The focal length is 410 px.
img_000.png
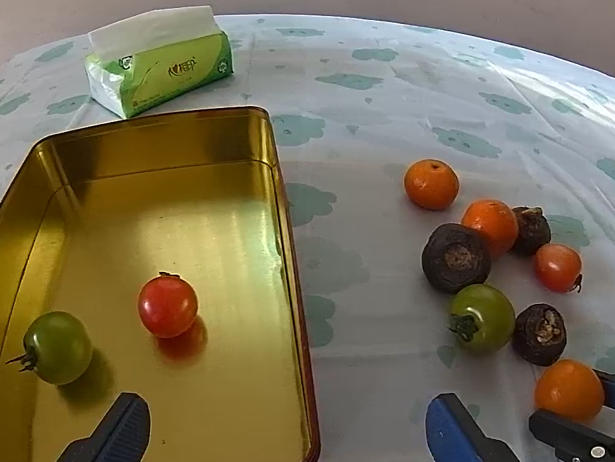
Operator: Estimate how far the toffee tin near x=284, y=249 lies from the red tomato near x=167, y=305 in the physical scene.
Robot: 6.3 cm
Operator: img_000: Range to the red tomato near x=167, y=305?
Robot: 19.4 cm
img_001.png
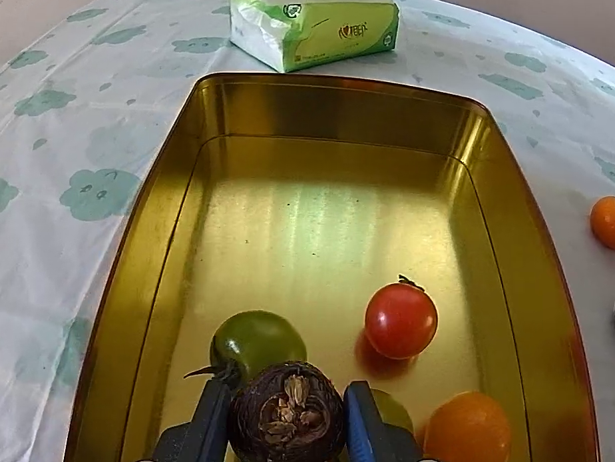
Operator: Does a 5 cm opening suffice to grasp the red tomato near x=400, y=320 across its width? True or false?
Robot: true
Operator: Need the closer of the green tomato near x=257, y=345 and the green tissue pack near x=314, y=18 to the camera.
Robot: the green tomato
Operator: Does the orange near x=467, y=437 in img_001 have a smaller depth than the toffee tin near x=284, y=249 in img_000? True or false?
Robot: true
